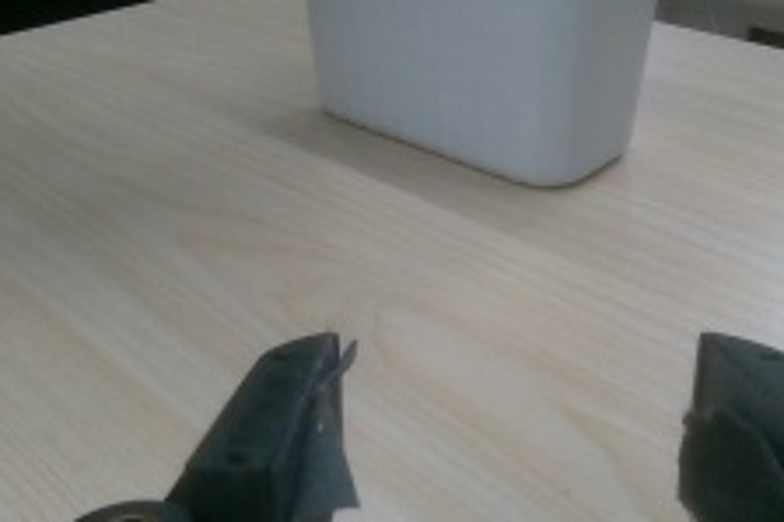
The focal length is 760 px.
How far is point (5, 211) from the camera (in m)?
0.28
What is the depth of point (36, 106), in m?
0.36
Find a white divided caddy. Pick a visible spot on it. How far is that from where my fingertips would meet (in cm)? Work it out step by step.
Where the fingertips would meet: pixel (506, 398), depth ≈ 11.2 cm
White divided caddy: pixel (481, 15), depth ≈ 26.7 cm
Ahead = object depth - fingertip depth = 26.7 - 11.2 = 15.5 cm
Right of the fingertips ≈ 0.4 cm
Down from the fingertips ≈ -12.3 cm
Distance = sqrt(ahead^2 + right^2 + down^2) = sqrt(15.5^2 + 0.4^2 + (-12.3)^2) = 19.8 cm
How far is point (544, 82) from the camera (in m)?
0.27
